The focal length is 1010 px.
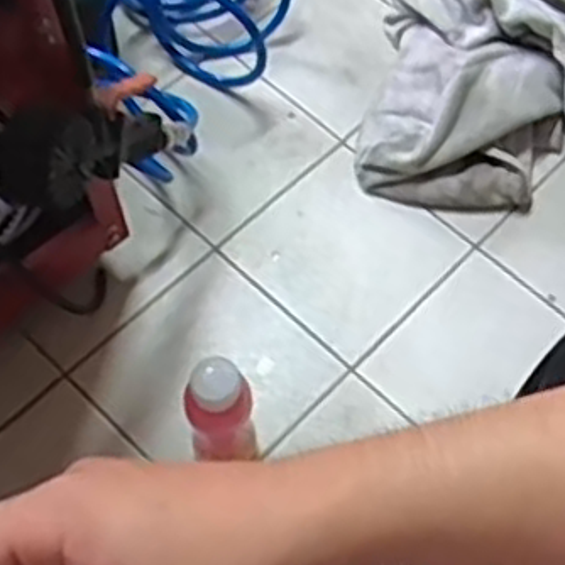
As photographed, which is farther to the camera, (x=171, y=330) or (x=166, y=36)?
(x=166, y=36)

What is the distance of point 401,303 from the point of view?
1072 mm

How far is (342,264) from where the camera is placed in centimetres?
109.8

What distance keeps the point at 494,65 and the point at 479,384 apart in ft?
1.224

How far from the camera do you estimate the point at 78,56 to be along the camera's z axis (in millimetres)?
763

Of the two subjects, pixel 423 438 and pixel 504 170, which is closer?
pixel 423 438

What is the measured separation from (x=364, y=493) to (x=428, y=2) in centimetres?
95.8

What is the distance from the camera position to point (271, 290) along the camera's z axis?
108.9 centimetres

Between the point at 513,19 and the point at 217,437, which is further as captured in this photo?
the point at 513,19

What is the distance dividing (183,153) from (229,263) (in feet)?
0.478

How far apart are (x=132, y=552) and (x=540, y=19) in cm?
96.1

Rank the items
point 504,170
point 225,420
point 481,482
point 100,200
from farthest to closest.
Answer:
point 504,170, point 100,200, point 225,420, point 481,482

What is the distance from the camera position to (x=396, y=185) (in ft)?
3.698

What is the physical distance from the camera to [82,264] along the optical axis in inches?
42.70

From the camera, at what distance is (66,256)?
1085mm

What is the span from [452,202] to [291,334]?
240 mm

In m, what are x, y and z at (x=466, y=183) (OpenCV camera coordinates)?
(0.207, -0.112, 1.121)

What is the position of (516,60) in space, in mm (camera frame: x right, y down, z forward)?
(275, -261, 1150)

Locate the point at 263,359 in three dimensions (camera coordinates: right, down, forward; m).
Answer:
(-0.019, 0.078, 1.051)

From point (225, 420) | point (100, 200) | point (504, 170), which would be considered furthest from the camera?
point (504, 170)

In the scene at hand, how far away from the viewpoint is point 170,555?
35.4 cm

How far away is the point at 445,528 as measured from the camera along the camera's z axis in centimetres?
36.0

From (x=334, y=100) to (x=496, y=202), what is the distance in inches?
9.37
